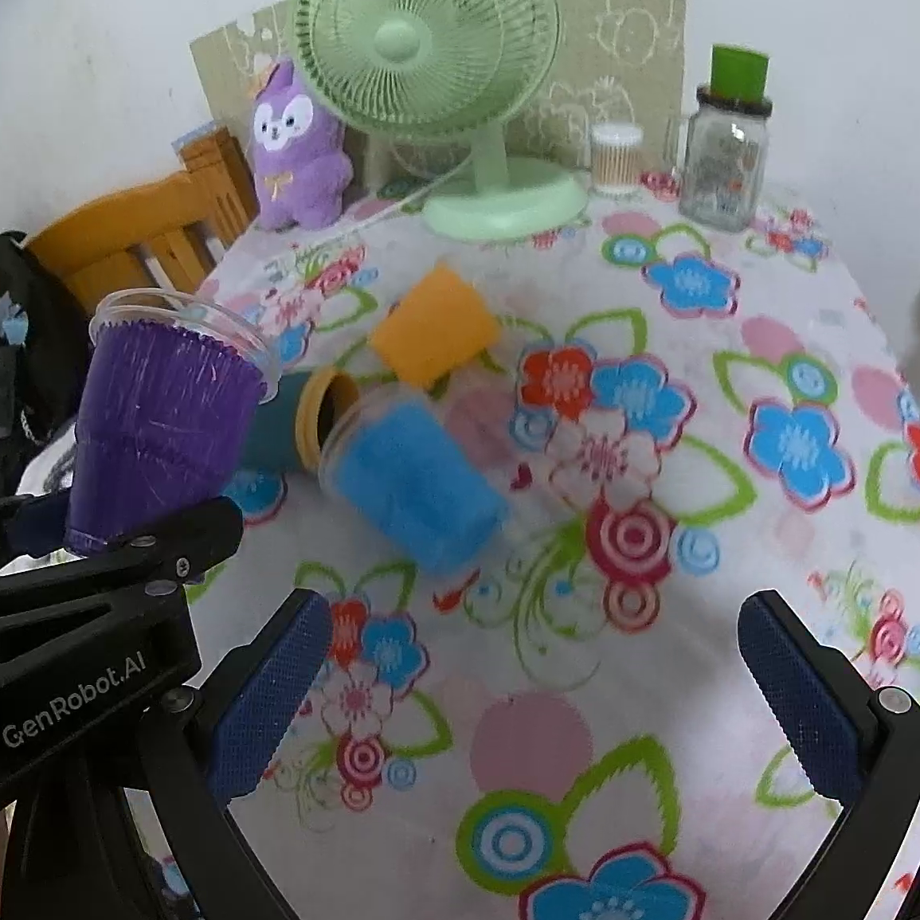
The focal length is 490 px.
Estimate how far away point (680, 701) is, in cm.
21.4
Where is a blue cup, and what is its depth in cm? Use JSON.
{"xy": [389, 457], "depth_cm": 22.9}
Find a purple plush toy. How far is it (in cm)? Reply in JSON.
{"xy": [300, 162], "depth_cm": 43.6}
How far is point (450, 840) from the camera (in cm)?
18.0
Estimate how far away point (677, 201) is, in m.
0.48
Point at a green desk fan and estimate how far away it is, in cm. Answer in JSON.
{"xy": [428, 51], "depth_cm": 25.5}
